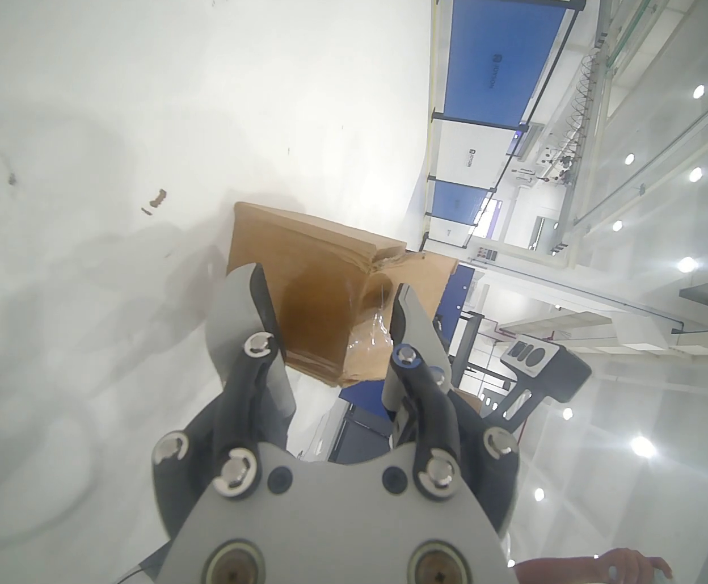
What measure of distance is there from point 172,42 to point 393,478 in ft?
0.50

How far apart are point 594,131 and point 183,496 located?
6.70 m

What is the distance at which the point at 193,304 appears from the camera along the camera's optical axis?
0.13m

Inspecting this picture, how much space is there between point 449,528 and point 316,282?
98 millimetres

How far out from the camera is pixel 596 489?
4166 millimetres

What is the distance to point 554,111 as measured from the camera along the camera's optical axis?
15.399 ft

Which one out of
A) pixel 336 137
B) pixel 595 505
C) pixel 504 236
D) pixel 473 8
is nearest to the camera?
pixel 336 137

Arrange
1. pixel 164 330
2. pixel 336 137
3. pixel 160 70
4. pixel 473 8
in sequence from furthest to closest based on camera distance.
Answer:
pixel 473 8 > pixel 336 137 > pixel 164 330 > pixel 160 70

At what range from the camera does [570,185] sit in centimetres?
518.0

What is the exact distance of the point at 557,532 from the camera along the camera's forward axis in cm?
432.1

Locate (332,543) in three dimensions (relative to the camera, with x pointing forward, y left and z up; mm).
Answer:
(50, 4, -48)

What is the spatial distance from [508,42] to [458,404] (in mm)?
3439

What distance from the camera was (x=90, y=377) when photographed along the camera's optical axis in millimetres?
95

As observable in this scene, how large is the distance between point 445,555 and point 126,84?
0.15m

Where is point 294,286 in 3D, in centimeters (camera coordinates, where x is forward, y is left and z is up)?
(13.1, 2.9, 0.3)

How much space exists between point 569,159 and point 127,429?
274.16 inches

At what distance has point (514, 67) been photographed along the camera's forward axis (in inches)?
98.17

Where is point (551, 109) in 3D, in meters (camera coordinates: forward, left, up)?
(4.675, -3.512, 3.236)

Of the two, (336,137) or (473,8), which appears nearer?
(336,137)

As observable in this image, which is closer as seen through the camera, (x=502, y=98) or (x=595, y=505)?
(x=502, y=98)

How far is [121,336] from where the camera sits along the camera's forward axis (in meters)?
0.10

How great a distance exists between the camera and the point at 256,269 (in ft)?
0.38
